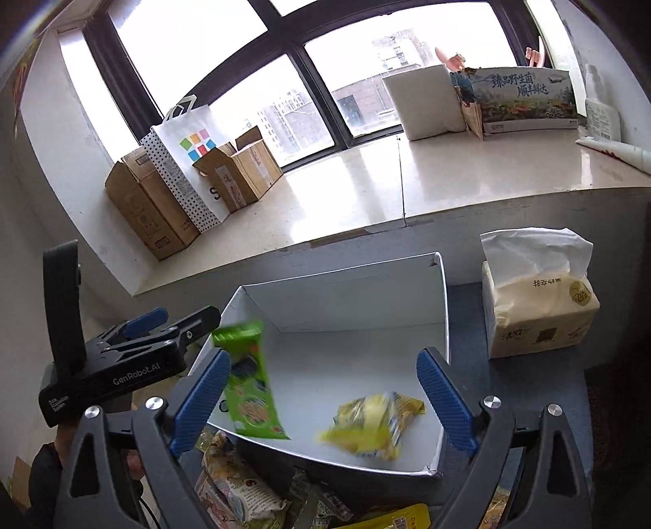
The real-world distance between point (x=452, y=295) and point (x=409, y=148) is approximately 36.6 centimetres.
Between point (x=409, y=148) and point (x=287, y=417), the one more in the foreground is point (x=287, y=417).
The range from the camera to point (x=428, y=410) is 23.4 centimetres.
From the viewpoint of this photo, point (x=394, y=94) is 45.0 centimetres away.
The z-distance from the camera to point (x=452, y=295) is 33.0 centimetres.
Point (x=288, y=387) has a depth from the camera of 34.2 centimetres.
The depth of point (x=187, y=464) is 29.6 centimetres.
